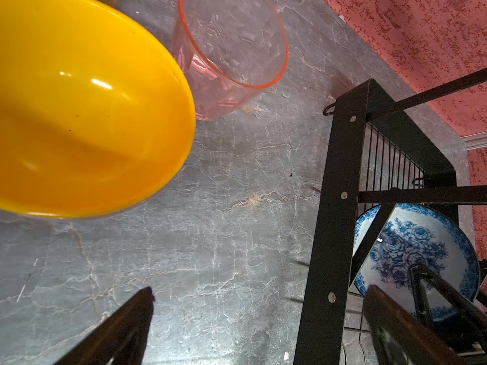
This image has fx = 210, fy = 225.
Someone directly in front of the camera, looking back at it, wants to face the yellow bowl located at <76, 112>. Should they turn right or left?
Right
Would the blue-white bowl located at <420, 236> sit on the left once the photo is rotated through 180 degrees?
Yes
